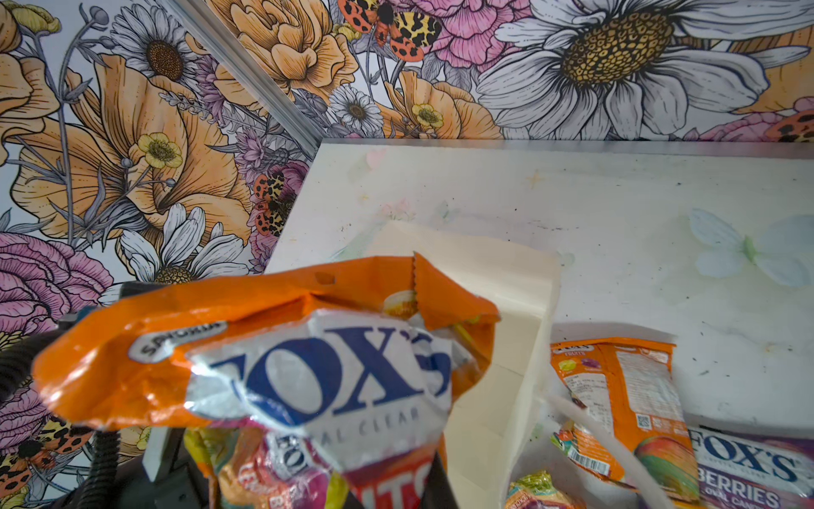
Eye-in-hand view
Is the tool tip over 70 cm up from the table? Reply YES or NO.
NO
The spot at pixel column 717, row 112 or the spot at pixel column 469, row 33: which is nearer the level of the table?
spot at pixel column 717, row 112
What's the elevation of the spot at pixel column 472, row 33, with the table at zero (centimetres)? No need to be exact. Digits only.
17
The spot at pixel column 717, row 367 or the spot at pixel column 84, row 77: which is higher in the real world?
spot at pixel column 84, row 77
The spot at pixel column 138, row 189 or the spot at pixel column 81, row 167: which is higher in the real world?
spot at pixel column 81, row 167
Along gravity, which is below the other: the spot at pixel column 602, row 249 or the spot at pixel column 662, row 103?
spot at pixel column 602, row 249
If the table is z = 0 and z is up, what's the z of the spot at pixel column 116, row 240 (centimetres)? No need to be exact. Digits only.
24
